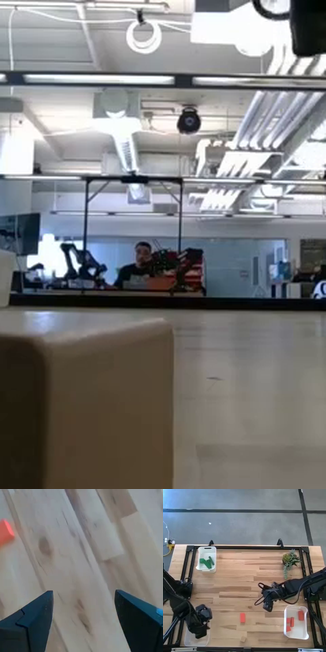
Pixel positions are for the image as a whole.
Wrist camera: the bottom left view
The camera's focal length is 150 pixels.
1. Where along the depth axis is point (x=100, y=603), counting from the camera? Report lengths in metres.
0.219 m
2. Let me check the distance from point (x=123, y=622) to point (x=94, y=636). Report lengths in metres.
0.139 m
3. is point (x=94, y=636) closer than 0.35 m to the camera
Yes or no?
yes
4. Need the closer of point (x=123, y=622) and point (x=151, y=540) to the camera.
point (x=123, y=622)
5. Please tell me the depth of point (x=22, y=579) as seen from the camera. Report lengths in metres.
0.229 m
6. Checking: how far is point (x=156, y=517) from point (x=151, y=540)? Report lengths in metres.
0.036 m
